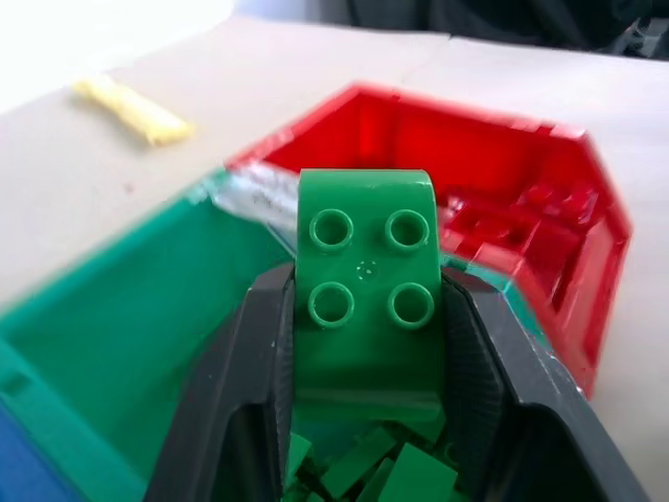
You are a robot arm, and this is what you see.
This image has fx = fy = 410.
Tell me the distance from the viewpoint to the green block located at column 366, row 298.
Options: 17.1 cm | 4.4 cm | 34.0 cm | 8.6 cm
8.6 cm
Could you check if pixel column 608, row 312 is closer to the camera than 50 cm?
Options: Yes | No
Yes
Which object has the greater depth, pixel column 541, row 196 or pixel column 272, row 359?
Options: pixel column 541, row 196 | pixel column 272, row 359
pixel column 541, row 196
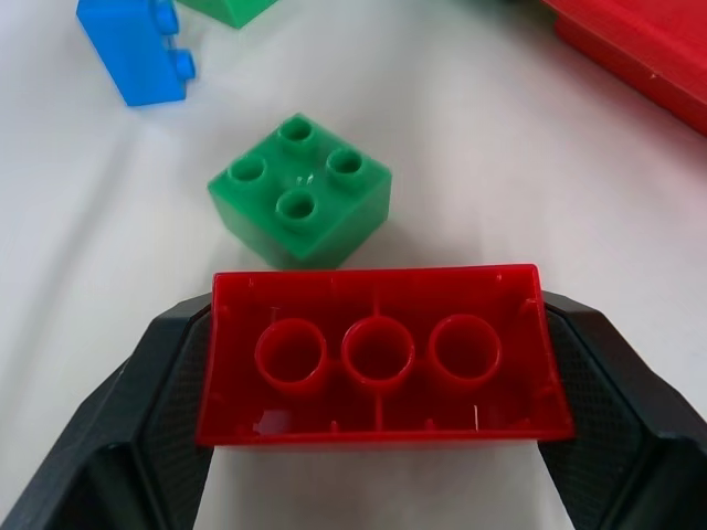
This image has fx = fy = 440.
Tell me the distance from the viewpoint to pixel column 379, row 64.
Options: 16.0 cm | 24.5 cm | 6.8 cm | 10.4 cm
16.0 cm
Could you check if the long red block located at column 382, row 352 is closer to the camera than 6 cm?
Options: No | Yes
No
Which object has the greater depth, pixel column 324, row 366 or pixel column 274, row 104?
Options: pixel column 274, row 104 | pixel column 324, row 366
pixel column 274, row 104
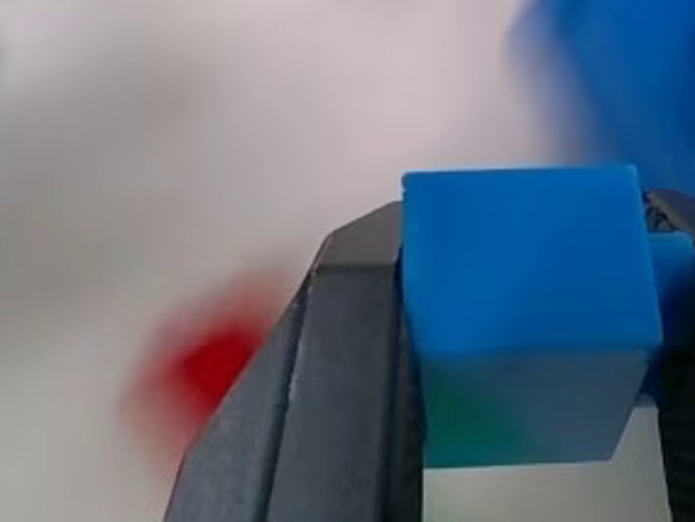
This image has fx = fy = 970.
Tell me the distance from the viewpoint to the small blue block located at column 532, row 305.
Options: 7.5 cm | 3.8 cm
7.5 cm
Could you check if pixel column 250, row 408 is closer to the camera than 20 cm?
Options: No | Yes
Yes
